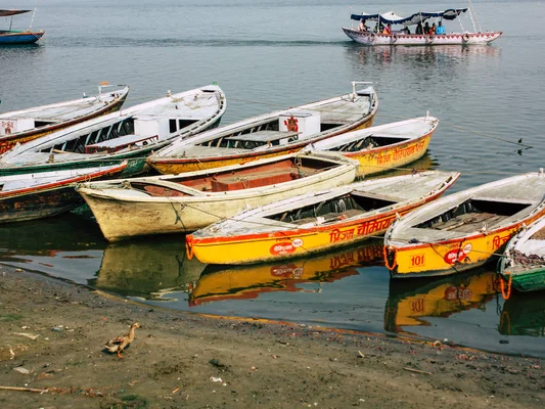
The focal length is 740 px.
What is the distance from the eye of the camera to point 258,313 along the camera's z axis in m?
15.0

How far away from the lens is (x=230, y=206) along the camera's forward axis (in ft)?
61.6

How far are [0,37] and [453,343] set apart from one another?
206 feet

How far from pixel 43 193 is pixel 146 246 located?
3678 millimetres

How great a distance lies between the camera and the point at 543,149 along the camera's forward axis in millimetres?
28745

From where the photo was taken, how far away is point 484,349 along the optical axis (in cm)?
1342

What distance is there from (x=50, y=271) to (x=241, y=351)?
293 inches

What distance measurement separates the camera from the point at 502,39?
214ft

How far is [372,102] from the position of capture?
2935 centimetres

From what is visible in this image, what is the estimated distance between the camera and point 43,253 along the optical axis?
19.0 metres

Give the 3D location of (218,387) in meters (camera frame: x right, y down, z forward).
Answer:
(-0.76, 2.57, 10.41)

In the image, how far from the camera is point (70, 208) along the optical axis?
21208 millimetres

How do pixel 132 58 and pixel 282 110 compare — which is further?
pixel 132 58

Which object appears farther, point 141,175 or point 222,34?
point 222,34

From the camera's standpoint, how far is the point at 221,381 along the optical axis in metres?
10.6

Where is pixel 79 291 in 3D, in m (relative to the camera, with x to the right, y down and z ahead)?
(-4.10, 1.85, 15.65)

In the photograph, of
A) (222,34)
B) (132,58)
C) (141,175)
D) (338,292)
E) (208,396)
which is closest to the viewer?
(208,396)

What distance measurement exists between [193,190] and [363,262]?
15.2ft

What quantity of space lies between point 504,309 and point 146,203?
862 centimetres

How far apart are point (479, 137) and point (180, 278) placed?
18.2 m

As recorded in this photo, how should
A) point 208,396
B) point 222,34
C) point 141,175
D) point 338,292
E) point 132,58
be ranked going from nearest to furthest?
1. point 208,396
2. point 338,292
3. point 141,175
4. point 132,58
5. point 222,34

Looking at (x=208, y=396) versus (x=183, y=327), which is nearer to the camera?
(x=208, y=396)

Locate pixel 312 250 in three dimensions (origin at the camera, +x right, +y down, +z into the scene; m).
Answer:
(0.95, 1.08, 17.48)
